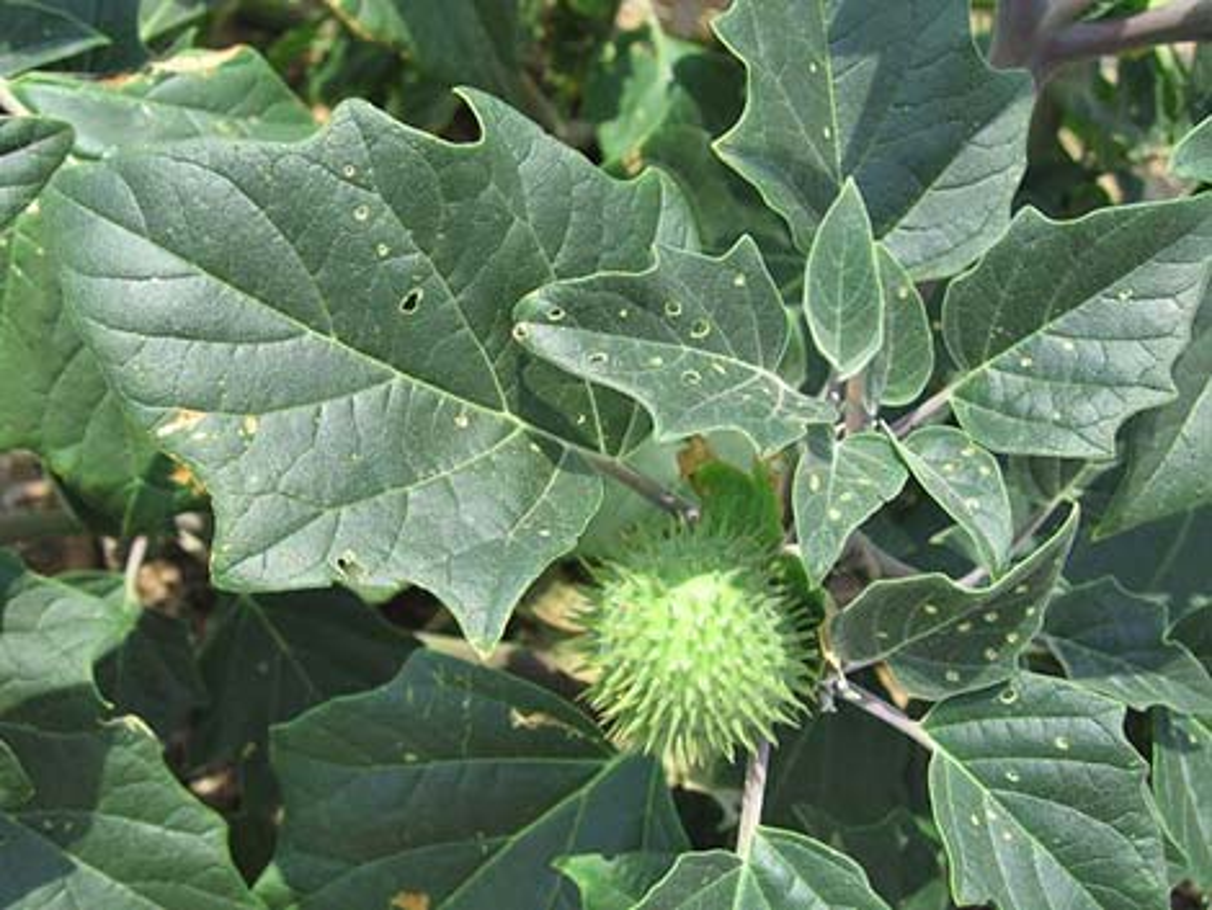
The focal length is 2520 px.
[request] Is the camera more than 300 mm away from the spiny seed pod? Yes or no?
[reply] Yes.
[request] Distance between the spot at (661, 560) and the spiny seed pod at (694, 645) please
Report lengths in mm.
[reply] 20
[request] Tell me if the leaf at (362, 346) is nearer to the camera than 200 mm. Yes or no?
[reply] No.
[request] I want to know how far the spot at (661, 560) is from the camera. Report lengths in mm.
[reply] 419
